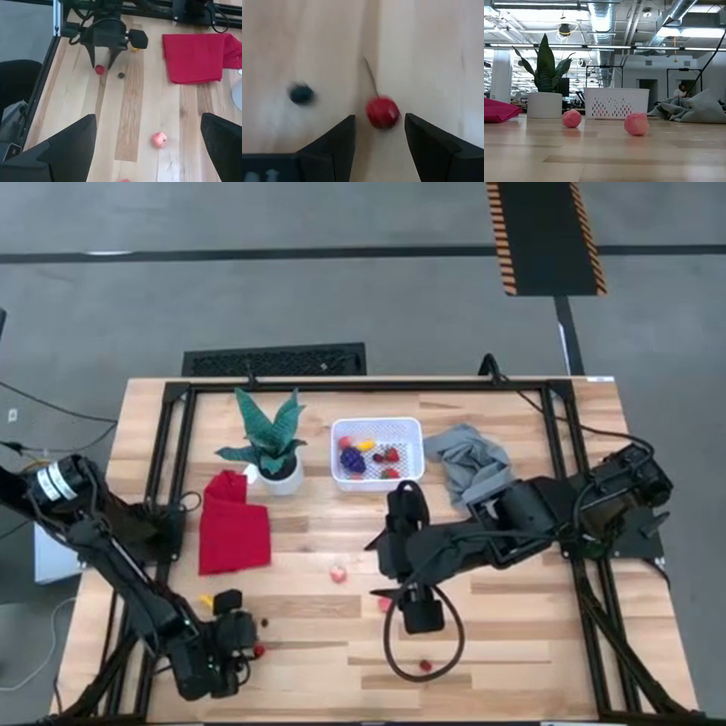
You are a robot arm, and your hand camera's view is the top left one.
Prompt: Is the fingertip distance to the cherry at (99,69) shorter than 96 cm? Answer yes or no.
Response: Yes

